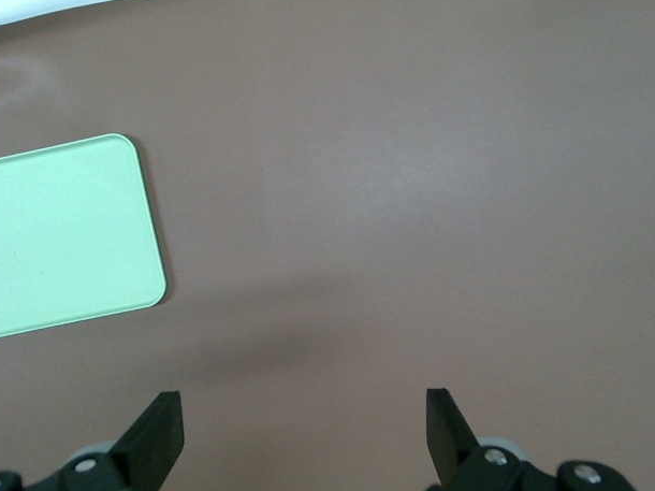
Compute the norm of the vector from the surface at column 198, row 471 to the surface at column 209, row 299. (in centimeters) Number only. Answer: 27.6
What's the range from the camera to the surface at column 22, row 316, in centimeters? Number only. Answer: 64.8
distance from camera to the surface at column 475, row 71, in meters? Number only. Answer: 0.598
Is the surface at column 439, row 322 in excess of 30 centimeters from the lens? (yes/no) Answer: Yes.
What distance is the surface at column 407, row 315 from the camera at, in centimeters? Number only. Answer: 62.4
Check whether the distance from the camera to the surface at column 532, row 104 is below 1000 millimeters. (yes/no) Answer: Yes.
